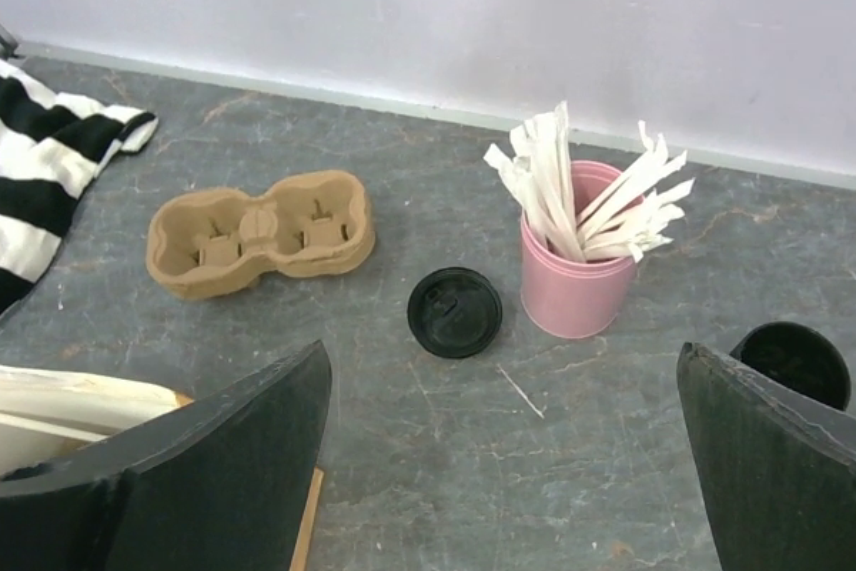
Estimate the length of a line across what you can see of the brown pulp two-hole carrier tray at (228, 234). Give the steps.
Actual size ≈ 21.7 cm
Edges: (147, 254), (369, 214)
Apparent size = √((369 - 147)² + (254 - 214)²) = 226 px
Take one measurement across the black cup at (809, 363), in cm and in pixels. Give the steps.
Actual size ≈ 8.4 cm
Edges: (750, 331), (849, 385)
Apparent size = √((849 - 750)² + (385 - 331)²) = 113 px
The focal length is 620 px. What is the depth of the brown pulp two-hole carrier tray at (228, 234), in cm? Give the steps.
Depth = focal length · actual size / apparent size = 620 · 21.7 / 226 = 59.5 cm
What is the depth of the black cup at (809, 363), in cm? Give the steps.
Depth = focal length · actual size / apparent size = 620 · 8.4 / 113 = 46.1 cm
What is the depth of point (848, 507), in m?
0.076
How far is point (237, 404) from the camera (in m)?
0.102
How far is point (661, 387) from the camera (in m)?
0.605
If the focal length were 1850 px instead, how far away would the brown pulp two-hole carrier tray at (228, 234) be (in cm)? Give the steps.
Depth = focal length · actual size / apparent size = 1850 · 21.7 / 226 = 177.6 cm
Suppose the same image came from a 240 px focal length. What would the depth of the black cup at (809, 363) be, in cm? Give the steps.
Depth = focal length · actual size / apparent size = 240 · 8.4 / 113 = 17.8 cm
